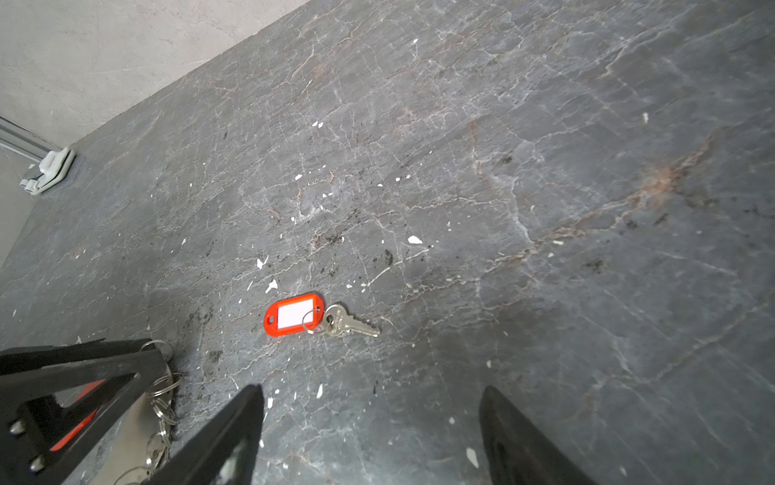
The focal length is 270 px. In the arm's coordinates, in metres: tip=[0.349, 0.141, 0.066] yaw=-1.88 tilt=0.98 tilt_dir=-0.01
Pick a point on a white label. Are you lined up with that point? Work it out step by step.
White label: at (292, 312)
Going straight down, the gripper lands at: (410, 393)
Gap right in the image ≈ -0.080 m
Gap up in the image ≈ 0.046 m
Image right, in the arm's axes = (cos(yaw), sin(yaw)) = (cos(-1.88), sin(-1.88)) = (-0.304, -0.953)
Image up, in the arm's axes = (-sin(yaw), cos(yaw)) = (0.953, -0.304)
Move = gap right × image right + gap up × image up = -0.080 × (-0.304, -0.953) + 0.046 × (0.953, -0.304) = (0.068, 0.062) m
New position = tip + move = (0.349, 0.141) + (0.068, 0.062) = (0.417, 0.203) m
Length of the move = √(0.068² + 0.062²) = 0.092 m
Lined up (within 0.02 m)? 0.092 ≥ 0.02, so no
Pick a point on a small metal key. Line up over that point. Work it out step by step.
Small metal key: at (337, 319)
Going straight down, the gripper lands at: (410, 393)
Gap right in the image ≈ -0.044 m
Gap up in the image ≈ 0.038 m
Image right, in the arm's axes = (cos(yaw), sin(yaw)) = (cos(-1.88), sin(-1.88)) = (-0.304, -0.953)
Image up, in the arm's axes = (-sin(yaw), cos(yaw)) = (0.953, -0.304)
Move = gap right × image right + gap up × image up = -0.044 × (-0.304, -0.953) + 0.038 × (0.953, -0.304) = (0.050, 0.030) m
New position = tip + move = (0.349, 0.141) + (0.050, 0.030) = (0.399, 0.171) m
Length of the move = √(0.050² + 0.030²) = 0.058 m
Lined up before the move (within 0.02 m)? 0.058 ≥ 0.02, so no
